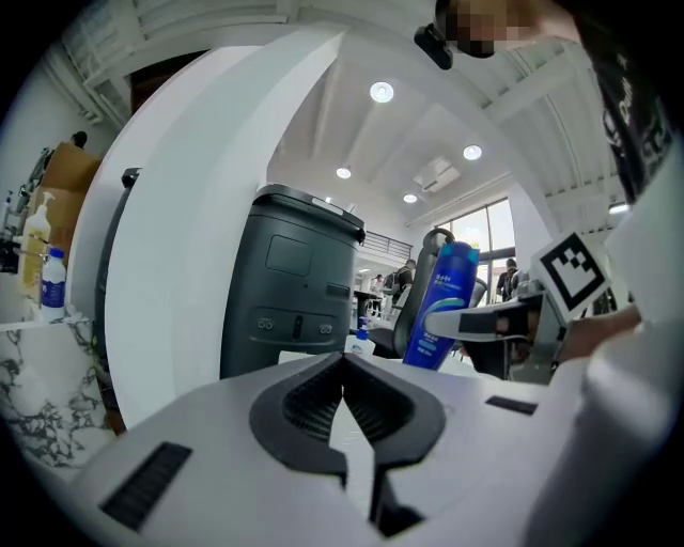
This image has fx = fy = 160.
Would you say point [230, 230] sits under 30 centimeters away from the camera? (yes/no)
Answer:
No
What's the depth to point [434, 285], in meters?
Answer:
~0.182 meters
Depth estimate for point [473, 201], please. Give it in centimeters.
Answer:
~446.9 centimeters
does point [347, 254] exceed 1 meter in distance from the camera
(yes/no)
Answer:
No
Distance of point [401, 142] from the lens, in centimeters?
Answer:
~402.4 centimeters
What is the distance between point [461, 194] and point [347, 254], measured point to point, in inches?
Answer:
~246.1 inches
